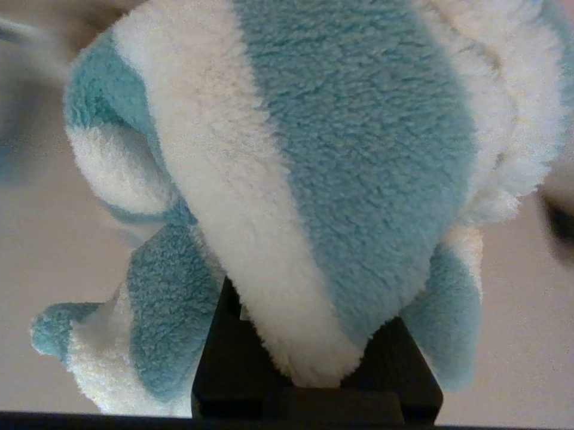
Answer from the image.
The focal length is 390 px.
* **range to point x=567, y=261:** 0.62m.
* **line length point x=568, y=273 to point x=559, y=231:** 0.07m.
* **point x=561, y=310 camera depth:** 0.58m.
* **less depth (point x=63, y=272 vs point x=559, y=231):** Point x=63, y=272.
